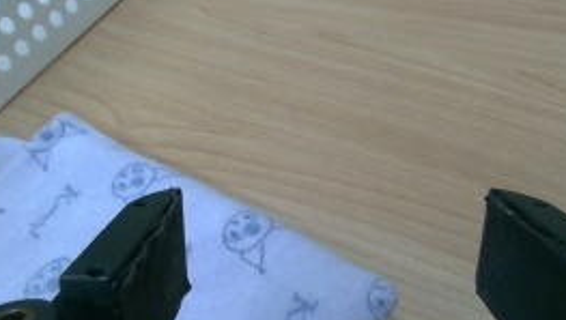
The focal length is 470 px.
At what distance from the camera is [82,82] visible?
293 millimetres

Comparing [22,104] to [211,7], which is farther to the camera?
[211,7]

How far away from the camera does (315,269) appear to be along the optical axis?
0.158 m

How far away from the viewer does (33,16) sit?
11.28 inches

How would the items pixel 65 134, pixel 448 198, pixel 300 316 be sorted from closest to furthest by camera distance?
pixel 300 316
pixel 448 198
pixel 65 134

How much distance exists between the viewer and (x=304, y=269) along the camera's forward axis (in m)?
0.158

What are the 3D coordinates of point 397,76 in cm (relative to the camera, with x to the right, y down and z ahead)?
(6.1, -4.5, 25.4)

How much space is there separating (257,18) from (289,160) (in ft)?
0.403

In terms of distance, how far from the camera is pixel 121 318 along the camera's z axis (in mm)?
67

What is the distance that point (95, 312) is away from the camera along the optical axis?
0.066 metres

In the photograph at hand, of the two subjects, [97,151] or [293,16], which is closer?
[97,151]

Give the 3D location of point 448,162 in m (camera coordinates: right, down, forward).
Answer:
(0.076, 0.001, 0.213)

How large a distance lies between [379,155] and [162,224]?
0.151 metres

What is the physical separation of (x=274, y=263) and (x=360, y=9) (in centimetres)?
19.4

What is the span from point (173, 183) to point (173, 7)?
17.9 centimetres

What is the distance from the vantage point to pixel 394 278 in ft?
0.597

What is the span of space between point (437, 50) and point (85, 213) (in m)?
0.200

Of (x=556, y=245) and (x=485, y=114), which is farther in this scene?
(x=485, y=114)

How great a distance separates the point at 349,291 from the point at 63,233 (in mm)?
118

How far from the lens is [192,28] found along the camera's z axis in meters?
0.311

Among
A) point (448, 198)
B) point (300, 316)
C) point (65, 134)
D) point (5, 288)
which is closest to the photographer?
point (300, 316)

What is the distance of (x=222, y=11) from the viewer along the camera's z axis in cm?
31.9

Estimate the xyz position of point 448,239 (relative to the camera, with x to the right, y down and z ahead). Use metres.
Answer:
(0.068, 0.033, 0.189)
